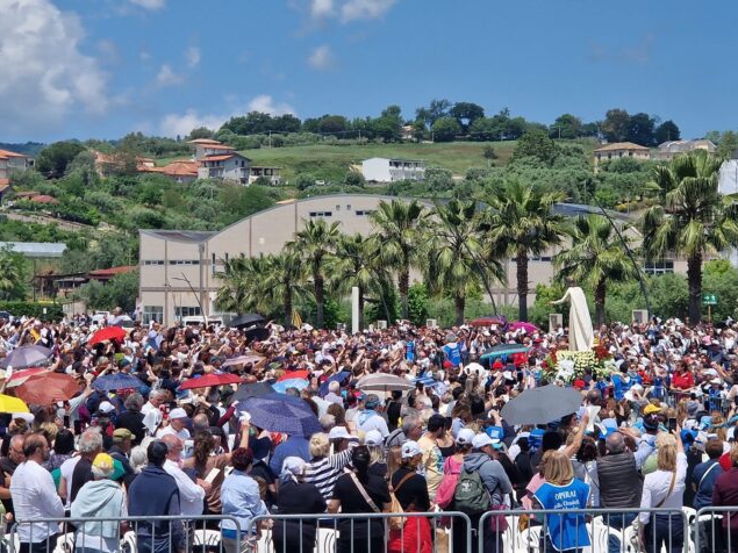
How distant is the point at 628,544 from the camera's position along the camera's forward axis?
1046 centimetres

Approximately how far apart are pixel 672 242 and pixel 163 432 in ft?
101

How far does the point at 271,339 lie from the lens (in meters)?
34.8

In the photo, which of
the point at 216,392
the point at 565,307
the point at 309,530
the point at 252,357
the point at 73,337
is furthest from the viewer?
the point at 565,307

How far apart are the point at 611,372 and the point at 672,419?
994cm

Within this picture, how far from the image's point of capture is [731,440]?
41.3 ft

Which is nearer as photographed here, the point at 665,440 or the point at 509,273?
the point at 665,440

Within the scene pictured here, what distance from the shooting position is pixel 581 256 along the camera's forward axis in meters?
47.2

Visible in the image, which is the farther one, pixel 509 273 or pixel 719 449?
pixel 509 273

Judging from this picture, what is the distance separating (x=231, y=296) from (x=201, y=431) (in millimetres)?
63063

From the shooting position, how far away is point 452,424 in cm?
1332

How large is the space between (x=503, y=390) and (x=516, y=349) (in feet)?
24.6

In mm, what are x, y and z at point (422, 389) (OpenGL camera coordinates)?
(763, -1618, -18741)

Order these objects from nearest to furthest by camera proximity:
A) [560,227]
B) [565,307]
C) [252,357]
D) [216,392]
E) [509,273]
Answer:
[216,392] < [252,357] < [560,227] < [565,307] < [509,273]

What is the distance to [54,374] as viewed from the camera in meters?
16.5

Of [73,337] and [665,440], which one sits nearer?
[665,440]

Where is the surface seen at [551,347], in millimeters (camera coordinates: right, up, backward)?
(4355, -1706, -31287)

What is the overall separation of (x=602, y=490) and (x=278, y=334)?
94.3 feet

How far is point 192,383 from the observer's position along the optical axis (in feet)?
57.2

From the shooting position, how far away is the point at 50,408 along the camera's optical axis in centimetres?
1410

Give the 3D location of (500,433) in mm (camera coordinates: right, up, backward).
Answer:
(1298, -1556, -12960)

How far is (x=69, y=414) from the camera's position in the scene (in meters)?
16.3

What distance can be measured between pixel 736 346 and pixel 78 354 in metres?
15.2
